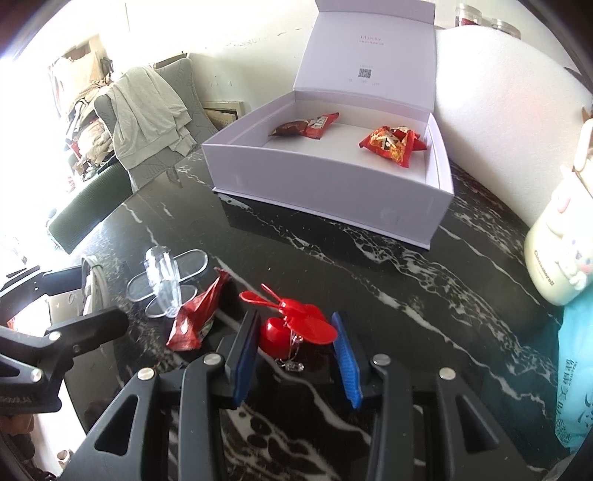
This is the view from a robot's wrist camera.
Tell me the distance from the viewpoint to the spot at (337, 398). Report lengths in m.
0.12 metres.

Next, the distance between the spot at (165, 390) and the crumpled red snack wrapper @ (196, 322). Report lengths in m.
0.08 metres.

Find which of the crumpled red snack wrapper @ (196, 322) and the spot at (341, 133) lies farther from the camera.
The spot at (341, 133).

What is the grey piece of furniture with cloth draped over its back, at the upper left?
A chair

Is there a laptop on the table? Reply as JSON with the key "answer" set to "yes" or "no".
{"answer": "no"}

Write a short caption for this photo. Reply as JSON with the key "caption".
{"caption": "A gripper reaches for a small red object on a dark marbled table, with packets in and near a container"}

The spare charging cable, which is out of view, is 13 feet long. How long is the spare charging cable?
13 feet

